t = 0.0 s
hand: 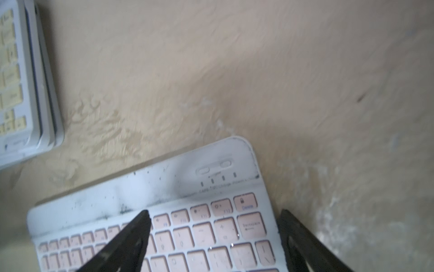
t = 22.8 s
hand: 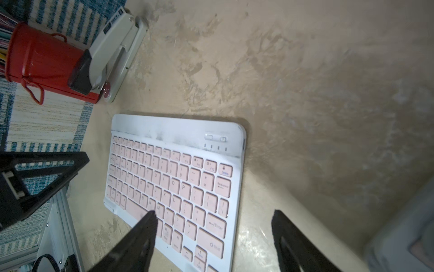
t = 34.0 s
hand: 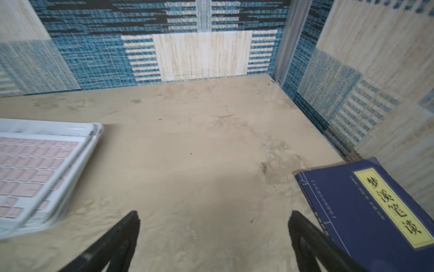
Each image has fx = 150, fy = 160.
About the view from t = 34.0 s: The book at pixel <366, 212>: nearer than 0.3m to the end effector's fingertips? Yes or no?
yes
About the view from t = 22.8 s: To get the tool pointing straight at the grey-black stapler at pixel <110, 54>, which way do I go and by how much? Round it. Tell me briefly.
Move 0.16m left and 0.09m up.
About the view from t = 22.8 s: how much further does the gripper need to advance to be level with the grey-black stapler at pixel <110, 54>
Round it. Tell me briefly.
0.20m from the fingertips.
